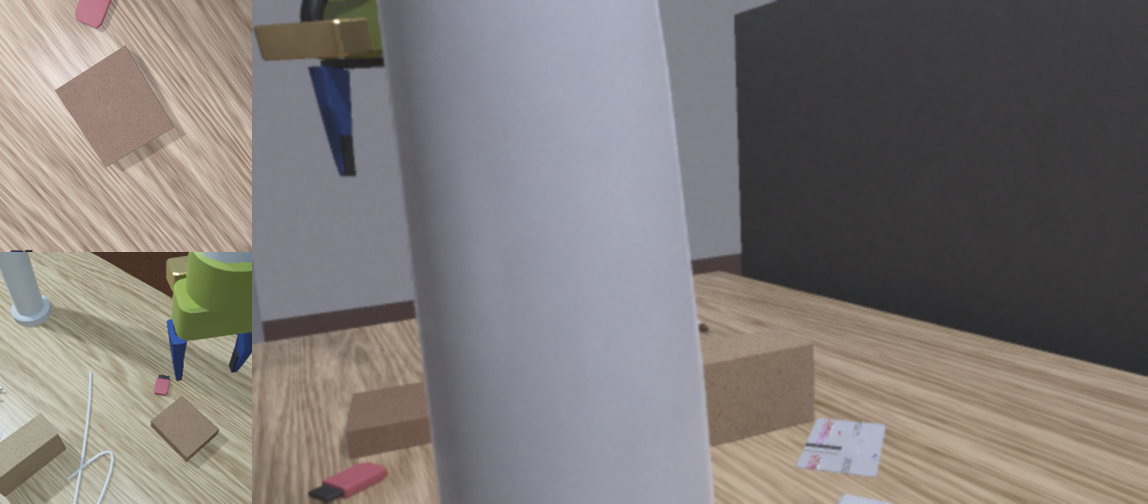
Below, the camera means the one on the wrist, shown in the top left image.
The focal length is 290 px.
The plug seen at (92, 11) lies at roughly 26.7 cm from the camera.
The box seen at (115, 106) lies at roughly 27.3 cm from the camera.
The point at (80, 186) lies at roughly 31.4 cm from the camera.
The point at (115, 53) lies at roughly 26.2 cm from the camera.
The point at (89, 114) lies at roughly 27.3 cm from the camera.
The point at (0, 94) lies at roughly 28.9 cm from the camera.
